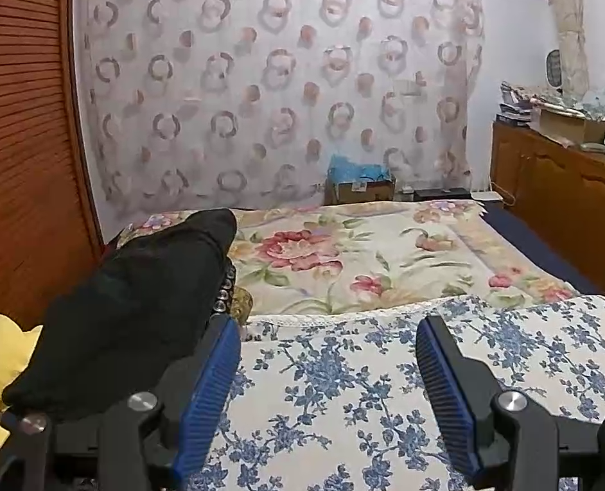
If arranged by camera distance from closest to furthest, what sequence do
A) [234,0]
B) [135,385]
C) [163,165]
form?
[135,385], [234,0], [163,165]

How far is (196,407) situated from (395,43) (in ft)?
7.152

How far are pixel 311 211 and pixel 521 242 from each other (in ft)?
2.625

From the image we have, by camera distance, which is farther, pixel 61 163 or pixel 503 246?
pixel 503 246

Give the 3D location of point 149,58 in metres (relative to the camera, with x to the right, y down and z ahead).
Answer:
(-0.818, -0.966, 1.795)

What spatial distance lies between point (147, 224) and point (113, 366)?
1.210 meters

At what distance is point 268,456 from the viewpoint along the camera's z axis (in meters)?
0.303

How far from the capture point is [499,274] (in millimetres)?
1030

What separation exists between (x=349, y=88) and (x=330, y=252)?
1.155 m

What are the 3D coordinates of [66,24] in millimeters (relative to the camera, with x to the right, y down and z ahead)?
(-741, -658, 908)

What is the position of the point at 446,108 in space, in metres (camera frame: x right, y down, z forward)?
(0.802, -0.766, 2.020)

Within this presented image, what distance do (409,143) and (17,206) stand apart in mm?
1927

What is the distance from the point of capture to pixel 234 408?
35.5cm

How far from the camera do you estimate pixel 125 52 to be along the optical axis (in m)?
1.758

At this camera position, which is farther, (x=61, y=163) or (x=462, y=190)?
(x=462, y=190)

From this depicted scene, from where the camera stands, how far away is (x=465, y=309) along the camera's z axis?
31.98 inches

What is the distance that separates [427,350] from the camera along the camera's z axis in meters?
0.102

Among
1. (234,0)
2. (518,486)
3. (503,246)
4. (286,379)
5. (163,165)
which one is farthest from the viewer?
(163,165)

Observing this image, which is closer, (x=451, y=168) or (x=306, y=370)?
(x=306, y=370)

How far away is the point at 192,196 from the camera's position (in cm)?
213.7

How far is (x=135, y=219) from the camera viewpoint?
215.5 cm

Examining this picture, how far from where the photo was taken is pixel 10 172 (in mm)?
733

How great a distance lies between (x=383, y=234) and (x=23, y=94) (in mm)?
1185
